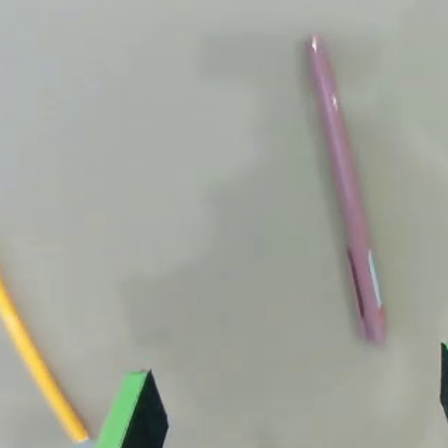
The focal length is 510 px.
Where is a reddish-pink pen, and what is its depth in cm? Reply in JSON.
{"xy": [323, 78], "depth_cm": 21.9}
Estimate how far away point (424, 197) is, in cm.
23.1
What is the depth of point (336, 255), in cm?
23.5
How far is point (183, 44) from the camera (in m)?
0.218
